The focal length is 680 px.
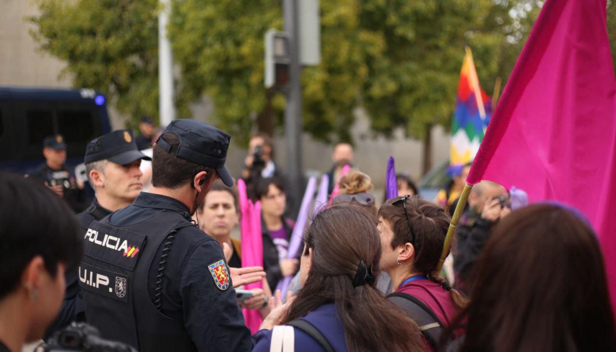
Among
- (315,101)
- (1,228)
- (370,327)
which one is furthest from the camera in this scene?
(315,101)

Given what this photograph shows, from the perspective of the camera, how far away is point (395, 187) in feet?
13.1

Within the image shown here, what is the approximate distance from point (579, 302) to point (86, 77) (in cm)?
1537

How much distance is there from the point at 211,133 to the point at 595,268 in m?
1.64

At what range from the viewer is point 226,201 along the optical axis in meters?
4.60

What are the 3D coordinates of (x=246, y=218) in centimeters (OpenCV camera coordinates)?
(-39, 27, 428)

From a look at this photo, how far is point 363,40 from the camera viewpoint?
15031mm

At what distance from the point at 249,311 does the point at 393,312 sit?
210cm

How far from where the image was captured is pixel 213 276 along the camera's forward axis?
2.50 metres

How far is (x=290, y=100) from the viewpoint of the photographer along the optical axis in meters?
8.30

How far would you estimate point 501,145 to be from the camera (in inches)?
111

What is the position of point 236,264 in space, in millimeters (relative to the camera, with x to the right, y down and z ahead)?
(-460, 565, 4355)

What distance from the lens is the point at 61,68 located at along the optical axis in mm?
20062

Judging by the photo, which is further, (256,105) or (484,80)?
(484,80)

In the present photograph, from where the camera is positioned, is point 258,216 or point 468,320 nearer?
point 468,320

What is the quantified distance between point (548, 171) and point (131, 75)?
14431mm

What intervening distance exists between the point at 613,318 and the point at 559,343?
158 mm

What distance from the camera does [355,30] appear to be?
595 inches

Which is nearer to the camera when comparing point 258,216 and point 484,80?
point 258,216

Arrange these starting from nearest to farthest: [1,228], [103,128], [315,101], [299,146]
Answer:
[1,228] < [299,146] < [103,128] < [315,101]

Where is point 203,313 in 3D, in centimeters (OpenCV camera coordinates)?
(-38, 50, 245)

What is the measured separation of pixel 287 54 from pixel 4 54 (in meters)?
13.8

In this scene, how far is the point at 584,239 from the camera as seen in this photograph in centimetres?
155
